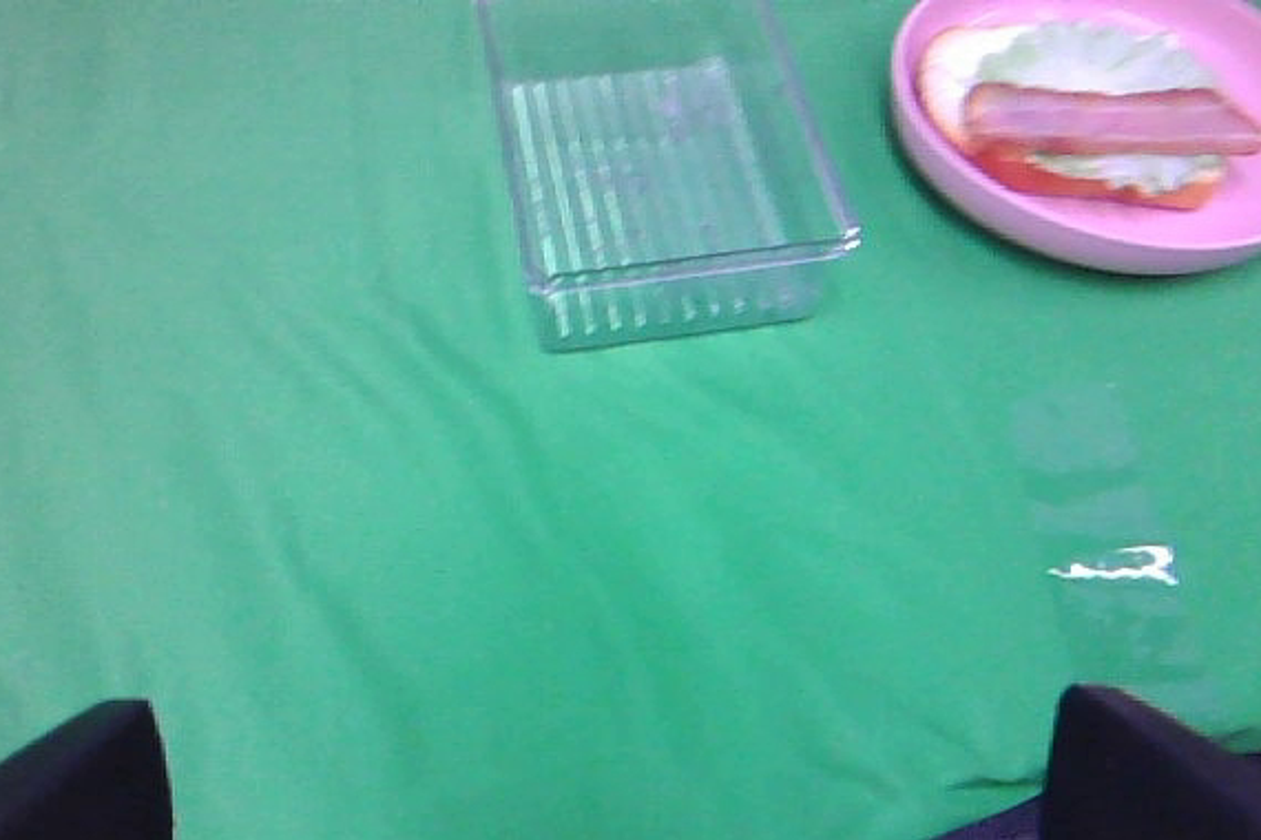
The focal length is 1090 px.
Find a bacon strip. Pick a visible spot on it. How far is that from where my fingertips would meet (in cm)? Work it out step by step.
Where the fingertips would meet: at (605, 768), depth ≈ 12.1 cm
Bacon strip: at (1005, 116), depth ≈ 50.3 cm
Ahead = object depth - fingertip depth = 50.3 - 12.1 = 38.2 cm
Right of the fingertips ≈ 18.2 cm
Down from the fingertips ≈ -19.9 cm
Total distance = √(ahead² + right² + down²) = √(38.2² + 18.2² + (-19.9)²) = 46.8 cm
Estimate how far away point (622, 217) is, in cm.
50.6
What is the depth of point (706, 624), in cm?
39.7
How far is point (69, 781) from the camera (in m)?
0.10
